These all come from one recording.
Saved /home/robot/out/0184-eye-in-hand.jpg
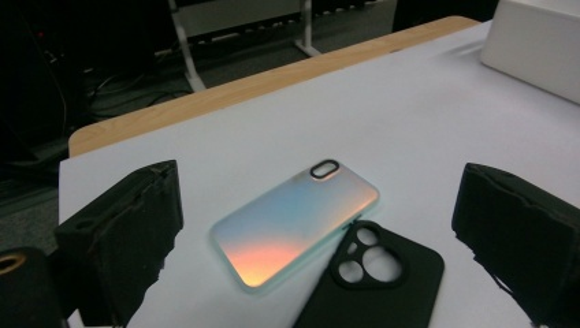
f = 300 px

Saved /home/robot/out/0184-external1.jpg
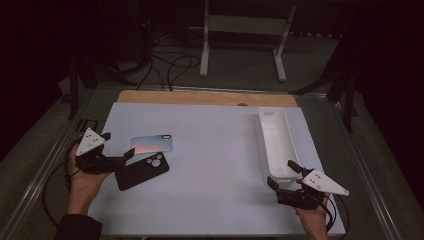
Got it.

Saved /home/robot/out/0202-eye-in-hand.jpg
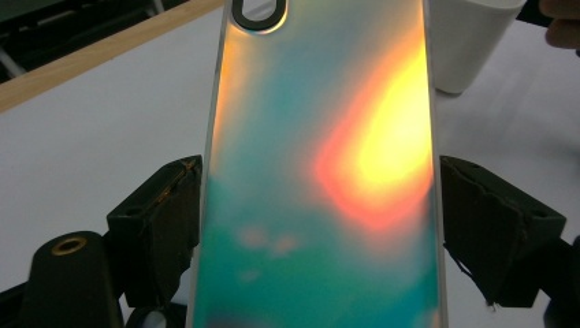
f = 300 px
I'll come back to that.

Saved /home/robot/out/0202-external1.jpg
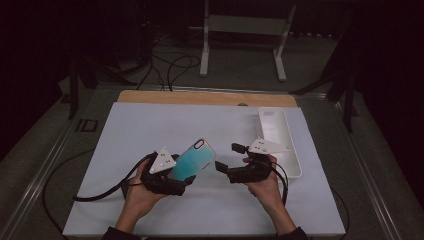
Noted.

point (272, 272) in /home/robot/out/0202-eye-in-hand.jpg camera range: 9.0cm.
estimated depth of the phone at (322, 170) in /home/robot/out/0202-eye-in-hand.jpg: 9.4cm.
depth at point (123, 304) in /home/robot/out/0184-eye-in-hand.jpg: 6.5cm.
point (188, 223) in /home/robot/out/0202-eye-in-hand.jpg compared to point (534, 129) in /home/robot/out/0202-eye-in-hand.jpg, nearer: Point (188, 223) in /home/robot/out/0202-eye-in-hand.jpg.
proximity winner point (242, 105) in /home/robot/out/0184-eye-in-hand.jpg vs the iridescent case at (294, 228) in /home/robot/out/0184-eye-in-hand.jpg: The iridescent case at (294, 228) in /home/robot/out/0184-eye-in-hand.jpg.
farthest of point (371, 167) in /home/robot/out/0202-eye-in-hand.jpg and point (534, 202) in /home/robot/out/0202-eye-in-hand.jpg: Point (371, 167) in /home/robot/out/0202-eye-in-hand.jpg.
